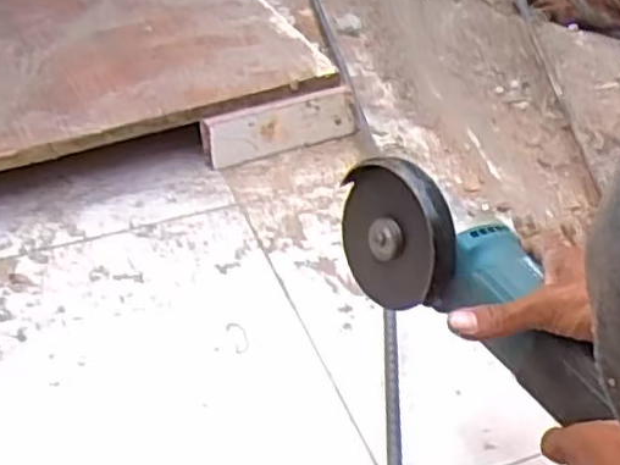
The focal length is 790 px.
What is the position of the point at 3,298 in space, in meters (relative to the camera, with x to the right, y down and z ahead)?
(-0.293, 0.063, 0.771)

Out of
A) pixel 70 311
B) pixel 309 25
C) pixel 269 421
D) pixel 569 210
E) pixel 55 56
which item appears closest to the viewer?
pixel 269 421

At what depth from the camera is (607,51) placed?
116.6 centimetres

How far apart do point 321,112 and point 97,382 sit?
0.43m

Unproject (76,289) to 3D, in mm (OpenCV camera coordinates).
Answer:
(-227, 55, 782)

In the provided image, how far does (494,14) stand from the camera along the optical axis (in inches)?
50.82

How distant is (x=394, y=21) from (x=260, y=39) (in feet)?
1.03

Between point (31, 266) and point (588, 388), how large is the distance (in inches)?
22.35

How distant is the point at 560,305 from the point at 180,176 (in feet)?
1.86

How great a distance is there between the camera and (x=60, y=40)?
1.02m

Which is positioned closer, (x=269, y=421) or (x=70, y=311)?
(x=269, y=421)

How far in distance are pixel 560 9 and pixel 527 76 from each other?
0.628 feet

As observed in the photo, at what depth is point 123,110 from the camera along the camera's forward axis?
895mm

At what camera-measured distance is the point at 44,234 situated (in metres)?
0.85

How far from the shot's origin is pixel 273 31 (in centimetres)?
105.8

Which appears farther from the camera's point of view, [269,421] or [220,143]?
[220,143]

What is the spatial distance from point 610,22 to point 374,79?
1.304ft

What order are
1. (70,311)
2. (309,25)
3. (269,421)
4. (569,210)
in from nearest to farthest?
(269,421) → (70,311) → (569,210) → (309,25)

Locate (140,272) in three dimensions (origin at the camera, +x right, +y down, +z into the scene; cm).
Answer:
(-16.8, 4.0, 79.7)

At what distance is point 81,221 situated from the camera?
86.4 centimetres

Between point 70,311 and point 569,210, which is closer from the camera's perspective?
point 70,311

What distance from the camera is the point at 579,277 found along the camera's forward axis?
45.5 centimetres

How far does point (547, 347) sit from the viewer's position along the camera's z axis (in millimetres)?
471
